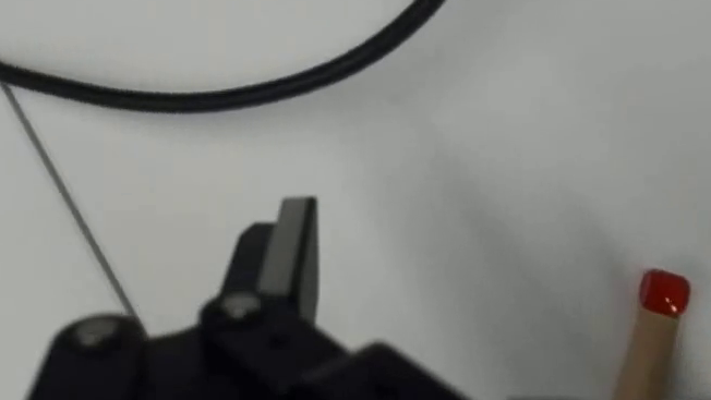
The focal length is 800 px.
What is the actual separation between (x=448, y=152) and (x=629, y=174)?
5.7 cm

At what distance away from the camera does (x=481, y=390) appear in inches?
10.09

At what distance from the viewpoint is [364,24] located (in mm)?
260

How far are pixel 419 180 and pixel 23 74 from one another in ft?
0.457

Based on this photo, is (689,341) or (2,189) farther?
(2,189)

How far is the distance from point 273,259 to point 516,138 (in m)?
0.138

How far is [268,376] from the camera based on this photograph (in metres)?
0.106

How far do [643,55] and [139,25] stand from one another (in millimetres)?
168

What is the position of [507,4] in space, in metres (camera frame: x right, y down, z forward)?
(0.049, -0.063, 0.252)

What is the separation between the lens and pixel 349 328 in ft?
0.864

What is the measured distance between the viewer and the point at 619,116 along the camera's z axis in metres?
0.246

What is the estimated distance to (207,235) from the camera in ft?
0.890

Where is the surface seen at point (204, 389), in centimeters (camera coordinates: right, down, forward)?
(-2.1, 2.7, 11.7)

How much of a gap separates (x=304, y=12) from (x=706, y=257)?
0.489 ft

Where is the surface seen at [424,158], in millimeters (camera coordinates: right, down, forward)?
(22, -14, 258)

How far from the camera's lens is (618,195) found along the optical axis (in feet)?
0.810

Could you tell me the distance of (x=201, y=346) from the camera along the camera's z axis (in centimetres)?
11.9

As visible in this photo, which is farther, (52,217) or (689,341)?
(52,217)

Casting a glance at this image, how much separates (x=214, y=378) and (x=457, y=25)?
6.65 inches

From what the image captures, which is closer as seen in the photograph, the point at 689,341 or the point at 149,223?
the point at 689,341

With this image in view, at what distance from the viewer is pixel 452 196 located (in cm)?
25.6
